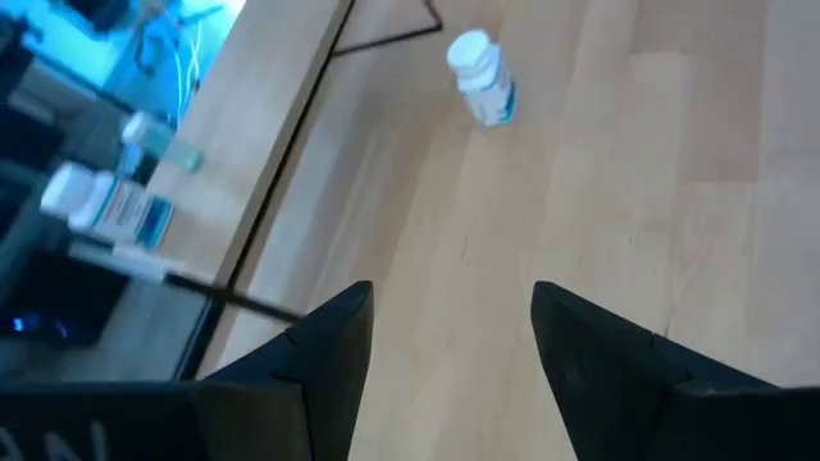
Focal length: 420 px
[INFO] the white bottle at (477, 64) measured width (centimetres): 5
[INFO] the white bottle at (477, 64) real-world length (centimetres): 9
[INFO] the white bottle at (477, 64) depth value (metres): 0.36
